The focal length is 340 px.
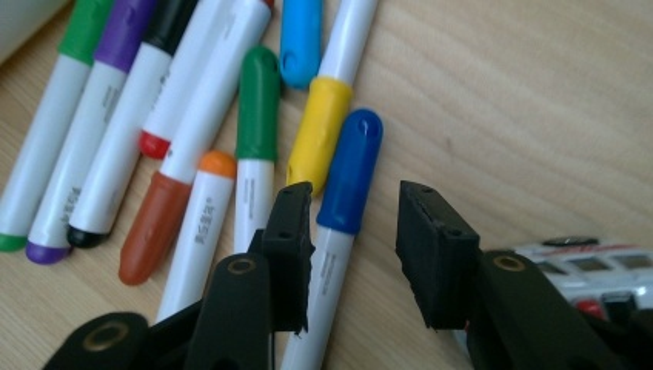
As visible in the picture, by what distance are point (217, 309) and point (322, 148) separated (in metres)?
0.078

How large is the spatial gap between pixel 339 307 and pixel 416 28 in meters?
0.118

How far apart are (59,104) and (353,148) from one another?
0.418 ft

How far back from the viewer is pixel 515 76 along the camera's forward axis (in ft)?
0.434

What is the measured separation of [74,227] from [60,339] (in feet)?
0.176

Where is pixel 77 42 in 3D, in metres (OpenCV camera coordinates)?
(-0.105, -0.061, 0.141)

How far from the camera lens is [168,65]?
0.457 feet

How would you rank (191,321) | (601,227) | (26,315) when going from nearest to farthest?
1. (191,321)
2. (601,227)
3. (26,315)

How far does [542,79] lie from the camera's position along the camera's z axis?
13.1cm

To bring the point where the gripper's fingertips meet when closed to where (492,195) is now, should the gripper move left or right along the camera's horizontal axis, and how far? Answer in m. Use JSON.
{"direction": "right", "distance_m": 0.056}

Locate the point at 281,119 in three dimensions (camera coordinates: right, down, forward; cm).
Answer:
(-1.9, -2.8, 14.3)

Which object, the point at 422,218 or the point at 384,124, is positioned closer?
the point at 422,218

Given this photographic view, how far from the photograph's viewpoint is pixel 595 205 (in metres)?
0.125

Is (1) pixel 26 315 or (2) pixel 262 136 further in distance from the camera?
(1) pixel 26 315

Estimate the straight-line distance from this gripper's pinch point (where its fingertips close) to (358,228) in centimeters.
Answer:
1.7

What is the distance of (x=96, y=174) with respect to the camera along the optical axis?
0.137 metres

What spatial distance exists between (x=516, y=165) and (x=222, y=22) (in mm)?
130

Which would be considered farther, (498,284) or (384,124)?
(384,124)

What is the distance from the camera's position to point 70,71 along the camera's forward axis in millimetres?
142

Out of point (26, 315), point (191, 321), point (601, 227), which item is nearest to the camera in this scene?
point (191, 321)

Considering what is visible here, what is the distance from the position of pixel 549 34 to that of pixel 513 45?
0.046ft

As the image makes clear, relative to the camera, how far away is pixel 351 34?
0.420ft

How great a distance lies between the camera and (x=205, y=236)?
0.129 metres

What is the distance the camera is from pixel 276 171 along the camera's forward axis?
5.54 inches

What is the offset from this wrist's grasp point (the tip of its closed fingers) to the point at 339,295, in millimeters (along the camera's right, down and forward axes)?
(-4, 35, 14)

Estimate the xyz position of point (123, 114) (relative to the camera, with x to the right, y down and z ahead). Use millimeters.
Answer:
(-83, -29, 137)

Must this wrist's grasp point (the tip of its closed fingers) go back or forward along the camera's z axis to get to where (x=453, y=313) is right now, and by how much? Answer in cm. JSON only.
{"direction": "back", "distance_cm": 3.8}
